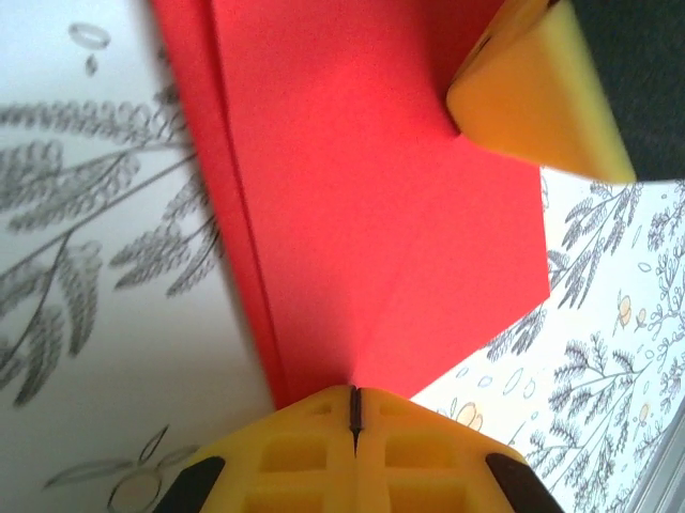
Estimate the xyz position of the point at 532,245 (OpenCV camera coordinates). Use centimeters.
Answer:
(5.7, -0.4, 12.8)

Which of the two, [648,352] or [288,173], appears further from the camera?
[648,352]

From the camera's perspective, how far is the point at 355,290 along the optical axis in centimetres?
9.1

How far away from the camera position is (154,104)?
0.065 meters

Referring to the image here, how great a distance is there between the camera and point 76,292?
6.3 cm

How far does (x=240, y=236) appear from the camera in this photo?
7.5 cm

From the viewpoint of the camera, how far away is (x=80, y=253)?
6.2 cm

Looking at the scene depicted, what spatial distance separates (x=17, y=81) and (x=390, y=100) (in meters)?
0.064

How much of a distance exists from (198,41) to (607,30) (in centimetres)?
6.2

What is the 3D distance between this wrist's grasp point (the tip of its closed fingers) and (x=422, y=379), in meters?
0.023

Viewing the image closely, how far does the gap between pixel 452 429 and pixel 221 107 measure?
67 millimetres

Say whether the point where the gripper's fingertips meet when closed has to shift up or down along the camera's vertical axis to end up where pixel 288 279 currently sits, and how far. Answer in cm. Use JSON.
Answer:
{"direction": "up", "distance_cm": 3.0}

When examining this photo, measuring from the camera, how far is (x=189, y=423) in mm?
76

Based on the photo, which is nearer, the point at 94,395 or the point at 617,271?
the point at 94,395

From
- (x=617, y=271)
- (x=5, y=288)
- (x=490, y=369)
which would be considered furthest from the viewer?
(x=617, y=271)

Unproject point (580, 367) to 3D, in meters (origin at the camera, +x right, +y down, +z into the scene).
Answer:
(0.090, 0.042, 0.159)

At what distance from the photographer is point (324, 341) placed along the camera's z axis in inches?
3.47

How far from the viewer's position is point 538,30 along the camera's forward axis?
0.063m

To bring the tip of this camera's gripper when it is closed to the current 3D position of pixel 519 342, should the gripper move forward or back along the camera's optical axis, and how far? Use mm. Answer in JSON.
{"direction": "forward", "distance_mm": 39}

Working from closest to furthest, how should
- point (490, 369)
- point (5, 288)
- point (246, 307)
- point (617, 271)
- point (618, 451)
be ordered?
point (5, 288) → point (246, 307) → point (490, 369) → point (617, 271) → point (618, 451)

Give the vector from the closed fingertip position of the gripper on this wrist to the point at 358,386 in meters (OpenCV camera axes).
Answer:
(0.001, -0.005, 0.002)

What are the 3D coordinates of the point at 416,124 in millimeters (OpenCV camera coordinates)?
(16, -30, 94)

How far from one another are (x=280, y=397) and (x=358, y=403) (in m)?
0.016

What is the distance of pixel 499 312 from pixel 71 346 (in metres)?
0.106

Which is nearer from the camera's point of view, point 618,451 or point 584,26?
point 584,26

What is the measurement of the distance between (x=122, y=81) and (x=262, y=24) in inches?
0.98

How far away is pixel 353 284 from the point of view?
91 millimetres
